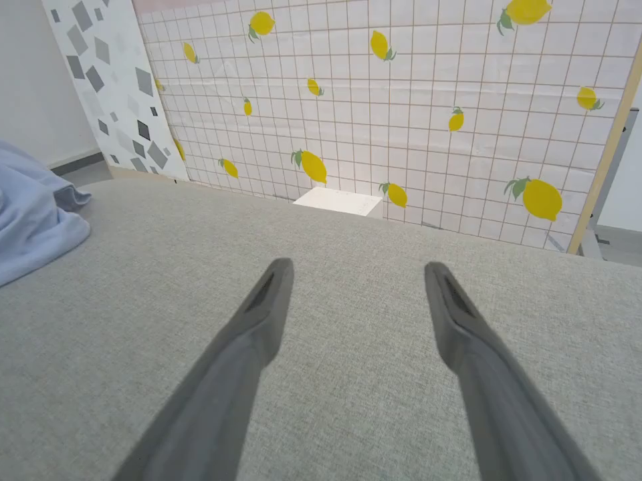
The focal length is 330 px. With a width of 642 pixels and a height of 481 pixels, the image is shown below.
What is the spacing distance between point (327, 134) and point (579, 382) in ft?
2.629

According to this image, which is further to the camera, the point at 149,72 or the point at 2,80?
the point at 2,80

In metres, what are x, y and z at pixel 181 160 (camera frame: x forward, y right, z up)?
(1.249, -0.508, 0.294)

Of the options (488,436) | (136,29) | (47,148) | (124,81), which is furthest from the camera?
(47,148)

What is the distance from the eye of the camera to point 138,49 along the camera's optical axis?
41.73 inches

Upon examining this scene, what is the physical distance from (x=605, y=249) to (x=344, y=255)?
90.0cm

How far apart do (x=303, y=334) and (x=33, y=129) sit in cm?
202.0

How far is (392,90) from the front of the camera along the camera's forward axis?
2.389 ft

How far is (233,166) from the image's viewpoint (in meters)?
1.122

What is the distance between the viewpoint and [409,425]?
160 mm

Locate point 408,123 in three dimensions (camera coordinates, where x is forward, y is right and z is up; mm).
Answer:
(747, 205, 271)

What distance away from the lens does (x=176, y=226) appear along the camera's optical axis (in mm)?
368

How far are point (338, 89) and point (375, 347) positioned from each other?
28.88 inches

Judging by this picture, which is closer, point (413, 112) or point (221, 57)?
point (413, 112)

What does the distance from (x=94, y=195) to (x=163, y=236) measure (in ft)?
0.731

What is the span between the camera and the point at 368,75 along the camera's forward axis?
73.9 centimetres

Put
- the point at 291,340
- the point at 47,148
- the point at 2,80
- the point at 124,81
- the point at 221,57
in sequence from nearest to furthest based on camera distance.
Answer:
1. the point at 291,340
2. the point at 221,57
3. the point at 124,81
4. the point at 2,80
5. the point at 47,148

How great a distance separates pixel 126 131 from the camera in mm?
1326

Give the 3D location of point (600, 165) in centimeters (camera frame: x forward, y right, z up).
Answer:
(58.9, 54.5, 14.7)

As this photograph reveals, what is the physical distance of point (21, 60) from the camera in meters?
1.487

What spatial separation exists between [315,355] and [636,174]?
36.33 inches

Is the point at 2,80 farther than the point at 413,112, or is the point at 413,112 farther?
the point at 2,80

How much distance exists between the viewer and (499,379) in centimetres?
6.4
